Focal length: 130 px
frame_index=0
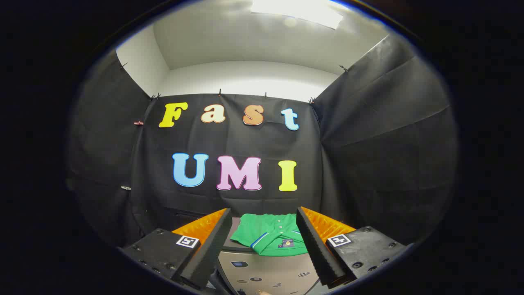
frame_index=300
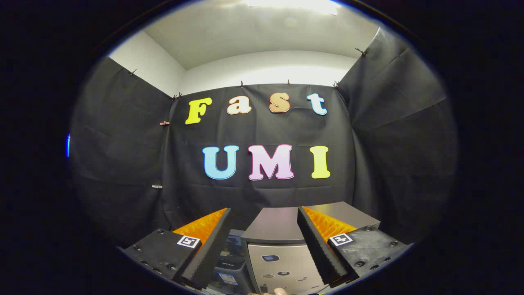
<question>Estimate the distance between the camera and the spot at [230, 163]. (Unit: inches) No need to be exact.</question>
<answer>42</answer>
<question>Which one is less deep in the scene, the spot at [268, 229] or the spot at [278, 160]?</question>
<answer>spot at [268, 229]</answer>
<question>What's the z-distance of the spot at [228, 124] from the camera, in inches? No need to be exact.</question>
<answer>46</answer>
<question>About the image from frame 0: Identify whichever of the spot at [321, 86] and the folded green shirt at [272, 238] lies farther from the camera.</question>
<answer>spot at [321, 86]</answer>
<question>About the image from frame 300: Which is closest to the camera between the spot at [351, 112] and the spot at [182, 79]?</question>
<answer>spot at [351, 112]</answer>
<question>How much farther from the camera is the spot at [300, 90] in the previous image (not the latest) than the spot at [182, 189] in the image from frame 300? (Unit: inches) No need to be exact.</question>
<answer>29</answer>
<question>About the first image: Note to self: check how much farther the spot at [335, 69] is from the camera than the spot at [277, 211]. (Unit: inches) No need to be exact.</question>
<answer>46</answer>
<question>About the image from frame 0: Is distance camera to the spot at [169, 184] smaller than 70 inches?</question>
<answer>yes</answer>
